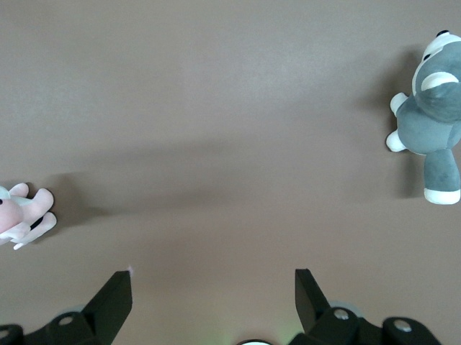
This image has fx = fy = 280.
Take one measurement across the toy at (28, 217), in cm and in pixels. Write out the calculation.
True span ~ 12.0 cm
Edges: (28, 186), (28, 243)
Span in pixels = 243 - 186 = 57 px
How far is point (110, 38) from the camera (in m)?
0.522
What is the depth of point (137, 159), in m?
0.577
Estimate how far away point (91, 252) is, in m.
0.633
